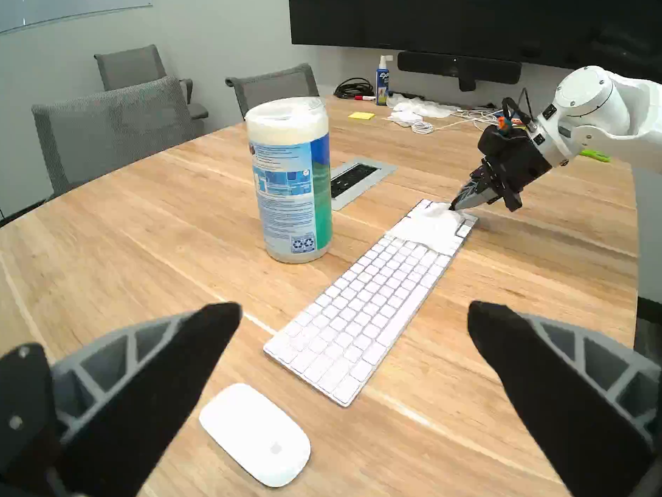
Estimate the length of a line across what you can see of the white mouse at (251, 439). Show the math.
Real size ≈ 5.7 cm
Endpoints: (233, 459), (280, 409)
Size in pixels = √((280 − 233)² + (459 − 409)²) = 69 px
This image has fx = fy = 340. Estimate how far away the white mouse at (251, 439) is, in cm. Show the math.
Distance from the camera = focal length × real size / size in pixels = 340 × 5.7 / 69 = 28.1 cm
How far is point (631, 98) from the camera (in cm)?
41.3
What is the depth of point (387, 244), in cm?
53.5
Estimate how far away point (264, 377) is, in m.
0.34
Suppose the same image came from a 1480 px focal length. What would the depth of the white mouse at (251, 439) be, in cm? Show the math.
Distance from the camera = focal length × real size / size in pixels = 1480 × 5.7 / 69 = 122.3 cm
